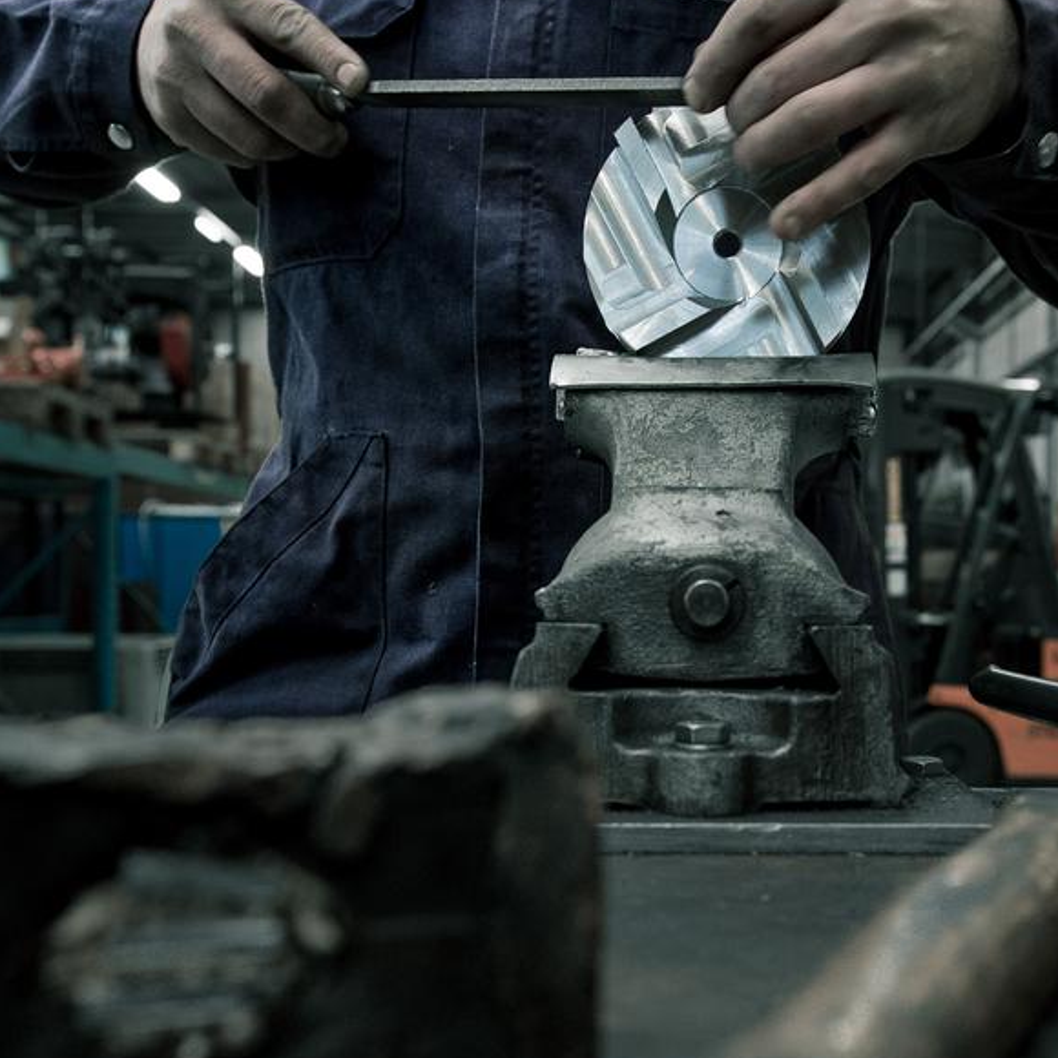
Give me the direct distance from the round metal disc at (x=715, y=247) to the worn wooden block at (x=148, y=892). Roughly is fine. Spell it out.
Forty-four centimetres

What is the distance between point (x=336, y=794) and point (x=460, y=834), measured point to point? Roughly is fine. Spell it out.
Two centimetres

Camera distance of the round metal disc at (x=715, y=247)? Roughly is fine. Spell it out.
Sixty-seven centimetres

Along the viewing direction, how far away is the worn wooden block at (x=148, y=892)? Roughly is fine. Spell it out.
Twenty-eight centimetres

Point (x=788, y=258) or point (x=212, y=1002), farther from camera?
Point (x=788, y=258)

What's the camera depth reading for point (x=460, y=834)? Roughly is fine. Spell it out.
Twenty-nine centimetres

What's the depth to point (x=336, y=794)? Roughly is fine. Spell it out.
Twenty-eight centimetres

